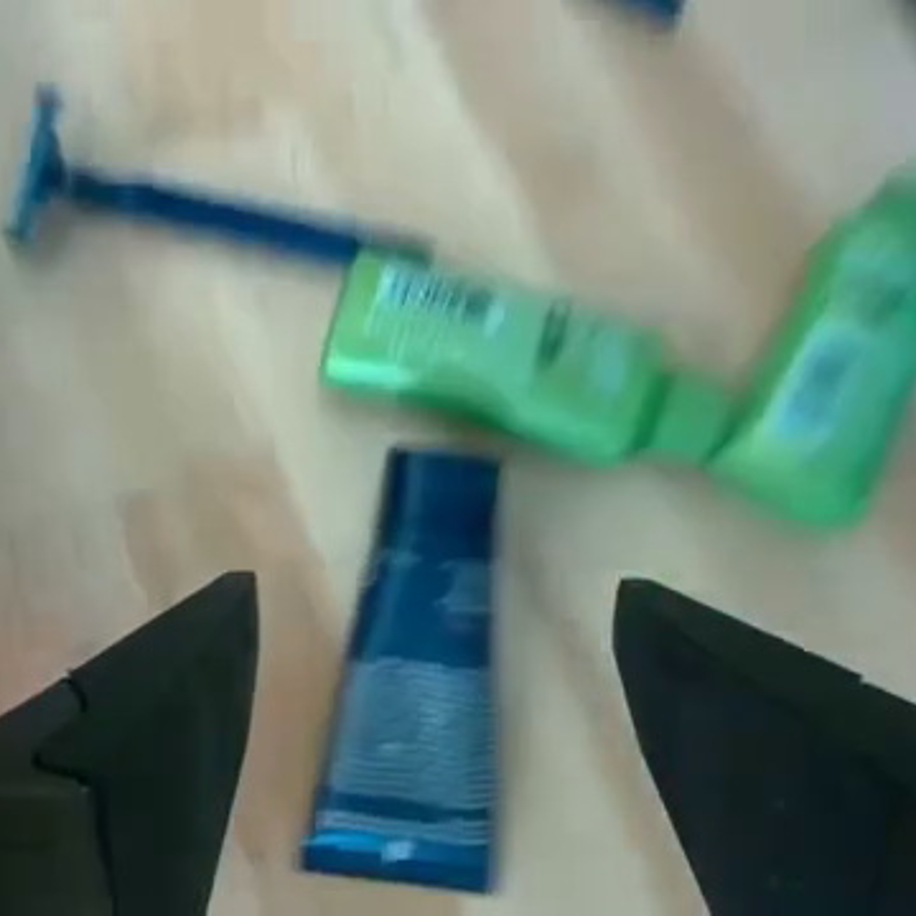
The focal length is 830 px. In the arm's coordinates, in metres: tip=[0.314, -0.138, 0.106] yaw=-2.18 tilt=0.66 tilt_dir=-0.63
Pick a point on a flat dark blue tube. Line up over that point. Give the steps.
Flat dark blue tube: pixel (410, 667)
Spot straight below the gripper: (404, 658)
Error right in the image: about 0.002 m
Error up in the image: about -0.002 m
Image right, in the arm's axes = (cos(yaw), sin(yaw)) = (cos(-2.18), sin(-2.18)) = (-0.572, -0.820)
Image up, in the arm's axes = (-sin(yaw), cos(yaw)) = (0.820, -0.572)
Move = error right * image right + error up * image up = 0.002 * (-0.572, -0.820) + (-0.002) * (0.820, -0.572) = (-0.003, 0.000) m
Goal = tip + move = (0.314, -0.138) + (-0.003, 0.000) = (0.311, -0.138) m
Distance to move = sqrt((-0.003)^2 + 0.000^2) = 0.003 m
Lined up before the move (within 0.02 m)? 0.003 < 0.02, so yes
